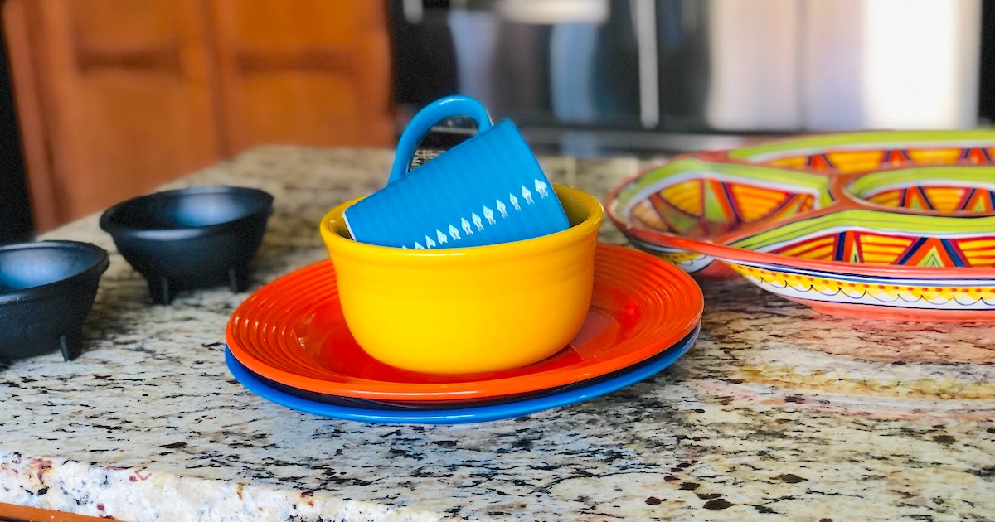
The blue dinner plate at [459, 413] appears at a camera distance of seven hundred eighty-one millimetres.
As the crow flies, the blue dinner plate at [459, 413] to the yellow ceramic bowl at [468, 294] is sixty-eight millimetres.
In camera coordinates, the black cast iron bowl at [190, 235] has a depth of one thousand thirteen millimetres.
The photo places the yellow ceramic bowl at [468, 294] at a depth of eight hundred twelve millimetres.
